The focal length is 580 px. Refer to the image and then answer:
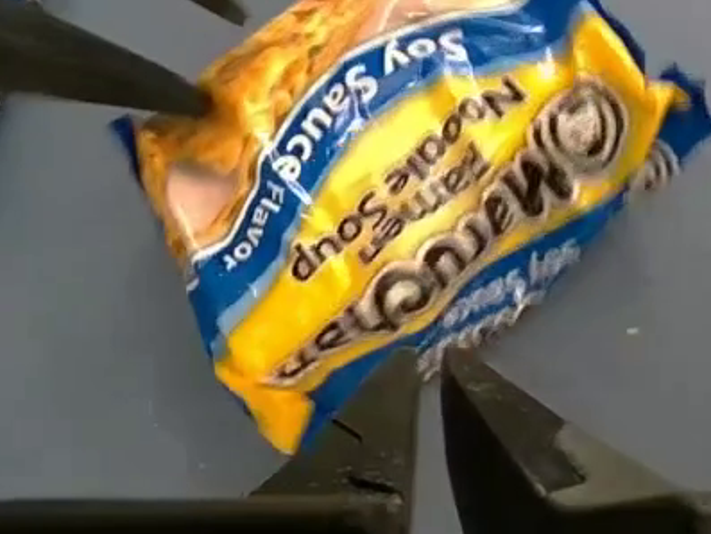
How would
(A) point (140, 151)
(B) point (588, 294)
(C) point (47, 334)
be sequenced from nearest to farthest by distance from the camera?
(B) point (588, 294)
(A) point (140, 151)
(C) point (47, 334)

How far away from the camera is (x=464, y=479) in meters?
0.09

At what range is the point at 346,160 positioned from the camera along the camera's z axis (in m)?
0.13

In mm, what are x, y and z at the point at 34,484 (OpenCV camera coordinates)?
(-99, 68, 184)

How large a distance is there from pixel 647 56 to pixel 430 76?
65 mm

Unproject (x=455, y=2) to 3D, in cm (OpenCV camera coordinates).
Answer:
(2.3, -6.0, 13.3)

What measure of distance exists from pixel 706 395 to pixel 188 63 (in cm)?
19.4

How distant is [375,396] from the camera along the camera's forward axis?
8.3 cm

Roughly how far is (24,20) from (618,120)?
5.70 inches

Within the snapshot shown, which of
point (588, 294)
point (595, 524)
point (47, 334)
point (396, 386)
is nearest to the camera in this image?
point (595, 524)

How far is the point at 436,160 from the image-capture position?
0.12m

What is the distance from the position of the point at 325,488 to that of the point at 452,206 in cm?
7.7

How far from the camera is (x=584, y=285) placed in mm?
139

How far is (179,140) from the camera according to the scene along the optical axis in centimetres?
15.6

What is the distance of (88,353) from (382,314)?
11.5cm

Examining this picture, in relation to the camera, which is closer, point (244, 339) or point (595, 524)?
point (595, 524)

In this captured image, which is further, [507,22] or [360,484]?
[507,22]

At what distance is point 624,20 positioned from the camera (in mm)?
156

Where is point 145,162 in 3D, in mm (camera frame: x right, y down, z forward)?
(-56, -28, 160)

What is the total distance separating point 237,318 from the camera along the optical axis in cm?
13.5

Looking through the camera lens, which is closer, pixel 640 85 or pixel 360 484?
pixel 360 484

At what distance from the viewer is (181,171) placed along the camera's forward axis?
0.15m

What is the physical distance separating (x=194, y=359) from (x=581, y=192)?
11.8 centimetres
